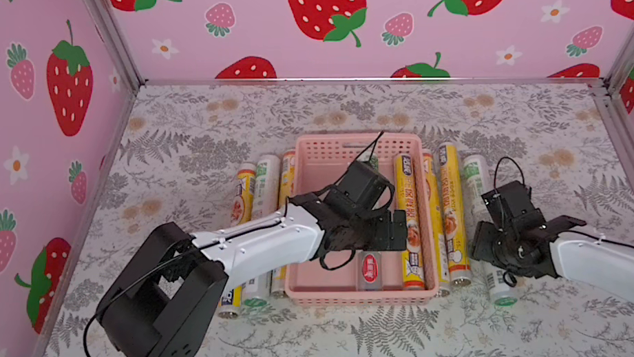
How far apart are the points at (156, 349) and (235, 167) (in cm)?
63.6
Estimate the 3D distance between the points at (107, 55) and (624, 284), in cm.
111.2
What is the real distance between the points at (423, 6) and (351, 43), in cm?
18.5
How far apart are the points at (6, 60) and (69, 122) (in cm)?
20.5
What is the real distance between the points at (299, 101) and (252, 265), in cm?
69.1
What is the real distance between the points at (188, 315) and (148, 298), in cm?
6.2
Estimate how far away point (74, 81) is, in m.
1.017
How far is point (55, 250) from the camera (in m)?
0.938
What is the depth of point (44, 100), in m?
0.923
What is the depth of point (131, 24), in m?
1.133
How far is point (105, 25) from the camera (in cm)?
110.2
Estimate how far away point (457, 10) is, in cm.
110.9
